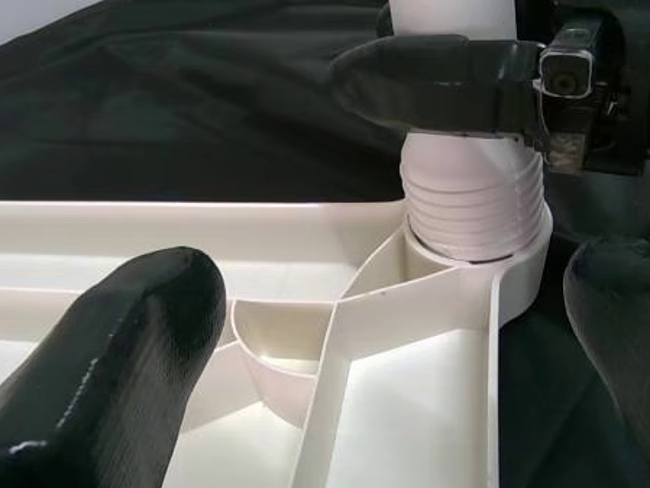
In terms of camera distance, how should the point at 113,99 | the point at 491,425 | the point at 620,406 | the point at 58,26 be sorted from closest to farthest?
the point at 620,406
the point at 491,425
the point at 113,99
the point at 58,26

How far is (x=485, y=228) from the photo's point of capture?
0.698 ft

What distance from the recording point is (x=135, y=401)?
0.068 meters

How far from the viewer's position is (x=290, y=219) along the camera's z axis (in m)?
0.271

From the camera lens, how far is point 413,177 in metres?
0.218

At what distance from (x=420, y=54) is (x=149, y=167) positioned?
0.798ft

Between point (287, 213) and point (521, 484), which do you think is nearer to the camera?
point (521, 484)

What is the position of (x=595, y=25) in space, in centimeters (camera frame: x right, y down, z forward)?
(6.8, -5.5, 14.5)

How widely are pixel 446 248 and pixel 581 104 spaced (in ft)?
0.277

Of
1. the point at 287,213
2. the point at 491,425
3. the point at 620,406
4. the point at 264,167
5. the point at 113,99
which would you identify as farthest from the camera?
the point at 113,99

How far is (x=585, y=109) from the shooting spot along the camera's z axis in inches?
5.93

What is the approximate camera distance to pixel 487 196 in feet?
0.672

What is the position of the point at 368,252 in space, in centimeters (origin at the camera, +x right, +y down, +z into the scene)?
(1.9, 0.4, 27.1)

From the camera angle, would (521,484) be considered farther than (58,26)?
No

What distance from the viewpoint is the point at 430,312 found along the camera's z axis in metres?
0.223

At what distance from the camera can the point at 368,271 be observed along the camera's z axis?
0.239 m

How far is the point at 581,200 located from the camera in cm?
28.9

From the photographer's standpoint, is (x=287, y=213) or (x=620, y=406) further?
(x=287, y=213)

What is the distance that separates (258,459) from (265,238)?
109 mm

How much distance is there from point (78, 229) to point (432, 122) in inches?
7.91

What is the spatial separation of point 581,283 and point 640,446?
1.02 inches

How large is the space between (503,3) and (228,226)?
0.526 ft

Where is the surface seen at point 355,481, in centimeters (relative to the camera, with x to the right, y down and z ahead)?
(0.9, 7.6, 19.1)
